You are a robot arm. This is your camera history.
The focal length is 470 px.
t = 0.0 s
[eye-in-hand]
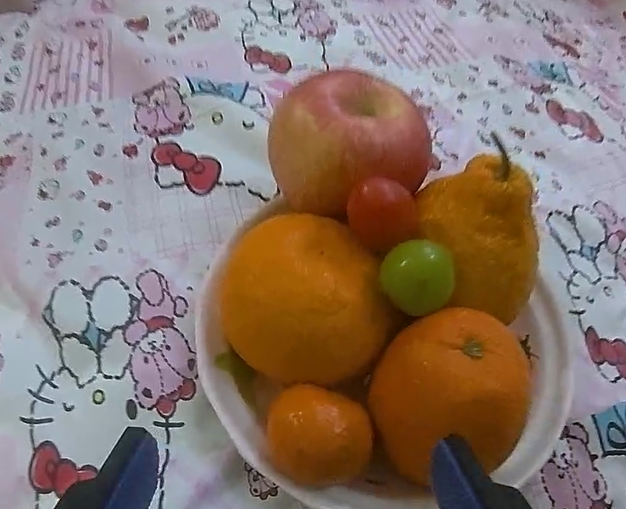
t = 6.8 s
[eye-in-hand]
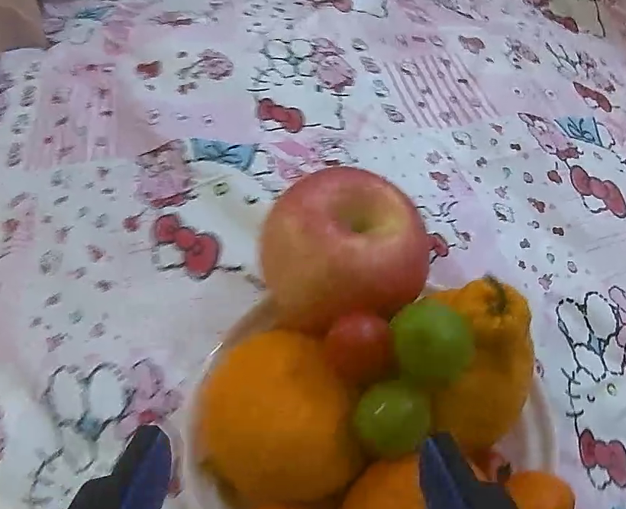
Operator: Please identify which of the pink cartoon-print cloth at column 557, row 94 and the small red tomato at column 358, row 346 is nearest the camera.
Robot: small red tomato
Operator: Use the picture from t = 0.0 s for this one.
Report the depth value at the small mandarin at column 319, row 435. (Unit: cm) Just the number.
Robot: 16.9
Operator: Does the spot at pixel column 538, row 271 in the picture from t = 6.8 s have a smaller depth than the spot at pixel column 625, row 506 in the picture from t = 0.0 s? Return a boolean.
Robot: False
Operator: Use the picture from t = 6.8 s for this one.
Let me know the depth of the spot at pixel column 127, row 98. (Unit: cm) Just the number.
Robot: 38.1
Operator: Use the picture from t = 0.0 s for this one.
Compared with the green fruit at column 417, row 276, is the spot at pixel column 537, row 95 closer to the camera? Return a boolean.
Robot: False
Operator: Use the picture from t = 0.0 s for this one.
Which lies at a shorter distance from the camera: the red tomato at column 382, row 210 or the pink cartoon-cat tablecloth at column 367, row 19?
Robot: red tomato
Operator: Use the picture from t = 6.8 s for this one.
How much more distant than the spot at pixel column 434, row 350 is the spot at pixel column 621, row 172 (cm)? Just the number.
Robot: 18.7
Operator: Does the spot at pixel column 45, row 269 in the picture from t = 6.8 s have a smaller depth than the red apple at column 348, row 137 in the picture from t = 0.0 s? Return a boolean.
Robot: False
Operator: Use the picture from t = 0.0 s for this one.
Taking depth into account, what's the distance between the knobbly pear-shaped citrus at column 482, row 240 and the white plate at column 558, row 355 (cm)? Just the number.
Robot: 8.9
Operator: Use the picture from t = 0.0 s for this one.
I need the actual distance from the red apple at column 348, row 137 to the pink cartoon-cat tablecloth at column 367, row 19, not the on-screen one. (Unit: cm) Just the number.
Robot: 31.2
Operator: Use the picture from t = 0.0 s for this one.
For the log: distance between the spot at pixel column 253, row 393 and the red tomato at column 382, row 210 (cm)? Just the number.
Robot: 10.1
